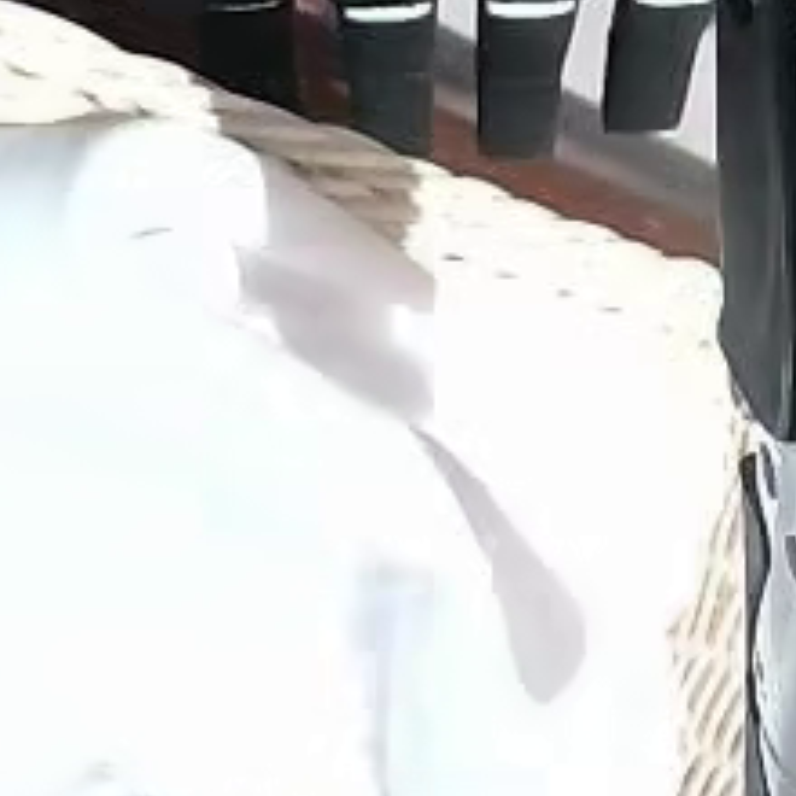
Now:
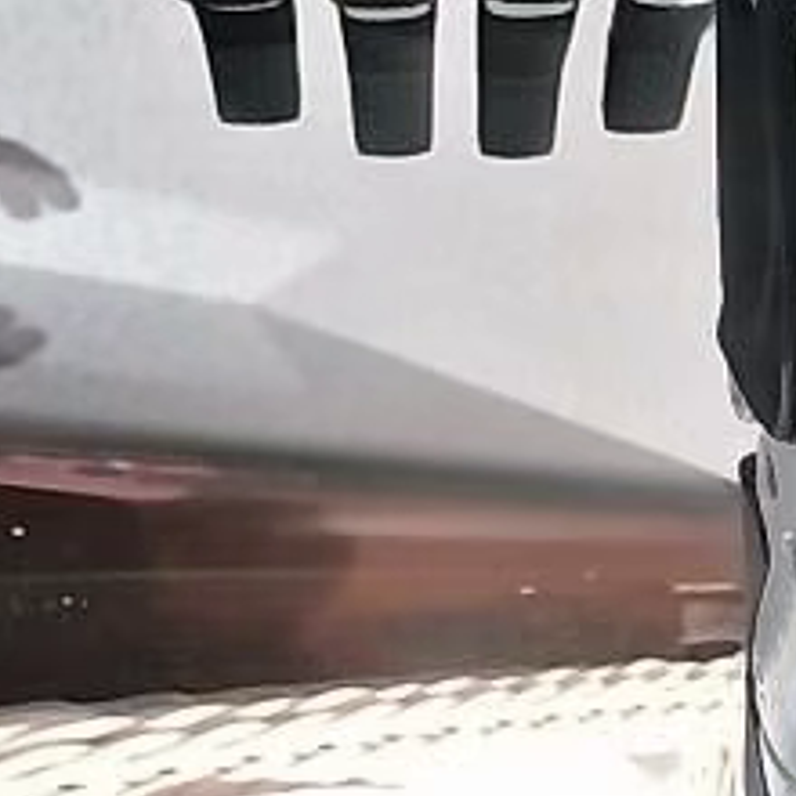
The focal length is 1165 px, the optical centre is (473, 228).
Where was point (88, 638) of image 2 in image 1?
hidden
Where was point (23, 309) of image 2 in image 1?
out of view
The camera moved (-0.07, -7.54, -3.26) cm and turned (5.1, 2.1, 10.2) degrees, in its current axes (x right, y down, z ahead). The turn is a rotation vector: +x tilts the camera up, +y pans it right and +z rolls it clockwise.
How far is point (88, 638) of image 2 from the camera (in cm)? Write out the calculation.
Match in image 1: hidden, so can't triangulate
Estimated depth: about 22.5 cm
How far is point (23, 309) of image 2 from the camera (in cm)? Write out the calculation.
Match in image 1: out of view, so can't triangulate
Estimated depth: about 57.0 cm
